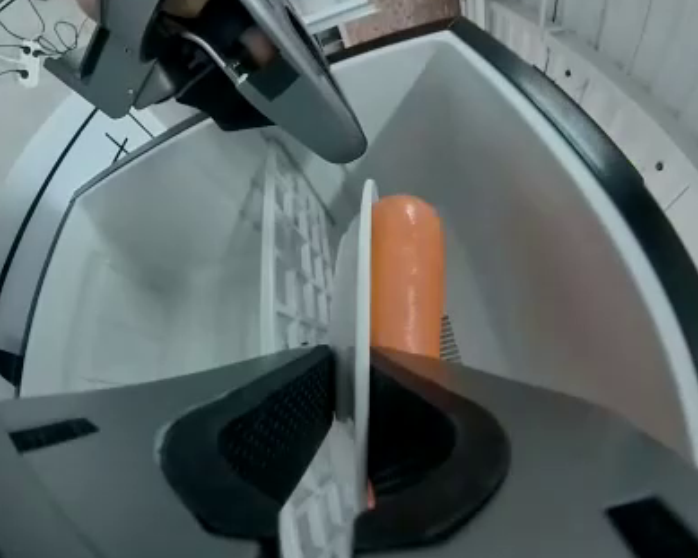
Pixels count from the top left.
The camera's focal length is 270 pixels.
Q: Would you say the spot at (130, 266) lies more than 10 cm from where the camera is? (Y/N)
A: Y
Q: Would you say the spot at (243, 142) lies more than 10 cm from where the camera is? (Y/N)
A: Y
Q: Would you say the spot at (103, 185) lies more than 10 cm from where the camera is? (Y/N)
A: Y
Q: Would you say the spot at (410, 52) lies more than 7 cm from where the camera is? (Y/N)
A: Y
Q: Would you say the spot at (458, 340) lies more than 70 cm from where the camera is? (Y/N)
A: N
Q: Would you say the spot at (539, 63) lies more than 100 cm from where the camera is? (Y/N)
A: Y
